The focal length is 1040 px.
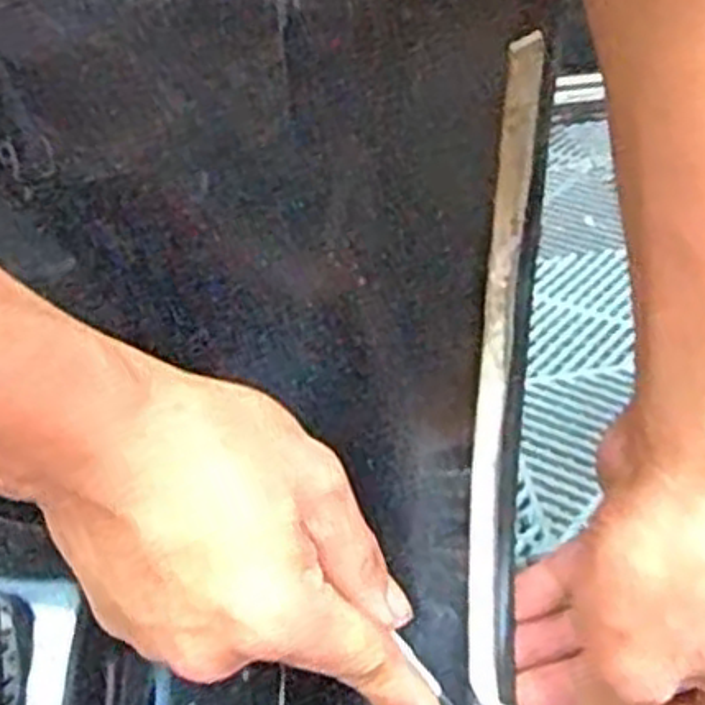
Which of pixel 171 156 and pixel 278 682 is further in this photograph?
pixel 278 682

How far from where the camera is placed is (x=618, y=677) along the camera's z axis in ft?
0.936

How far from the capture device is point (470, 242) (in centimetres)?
34.4

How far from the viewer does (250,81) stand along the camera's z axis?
326 mm

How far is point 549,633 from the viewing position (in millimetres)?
360

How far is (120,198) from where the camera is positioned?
346 mm

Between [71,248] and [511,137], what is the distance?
15.0 cm

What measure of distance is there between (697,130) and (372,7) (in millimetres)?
122

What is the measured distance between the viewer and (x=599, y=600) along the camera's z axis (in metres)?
0.284

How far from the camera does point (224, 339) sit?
366 mm

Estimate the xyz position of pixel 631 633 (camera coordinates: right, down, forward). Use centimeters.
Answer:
(7.5, 7.6, 27.9)

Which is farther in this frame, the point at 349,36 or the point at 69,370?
the point at 349,36

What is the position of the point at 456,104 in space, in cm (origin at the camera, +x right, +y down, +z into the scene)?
(3.2, -7.8, 32.5)

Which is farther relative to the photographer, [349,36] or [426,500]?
[426,500]

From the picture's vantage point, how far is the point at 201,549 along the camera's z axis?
29.9 cm

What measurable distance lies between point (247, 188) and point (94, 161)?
0.162ft

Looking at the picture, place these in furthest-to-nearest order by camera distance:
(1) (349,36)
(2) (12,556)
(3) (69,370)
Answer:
(2) (12,556) → (1) (349,36) → (3) (69,370)

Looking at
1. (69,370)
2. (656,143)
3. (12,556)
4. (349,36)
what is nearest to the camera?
(656,143)

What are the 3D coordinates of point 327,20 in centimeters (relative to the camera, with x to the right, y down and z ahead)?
(-0.7, -10.1, 31.6)

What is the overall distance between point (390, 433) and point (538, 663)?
94 millimetres

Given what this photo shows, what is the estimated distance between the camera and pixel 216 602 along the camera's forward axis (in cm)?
30.0

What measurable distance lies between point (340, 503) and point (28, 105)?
158 mm

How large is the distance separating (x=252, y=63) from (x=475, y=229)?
0.089 meters
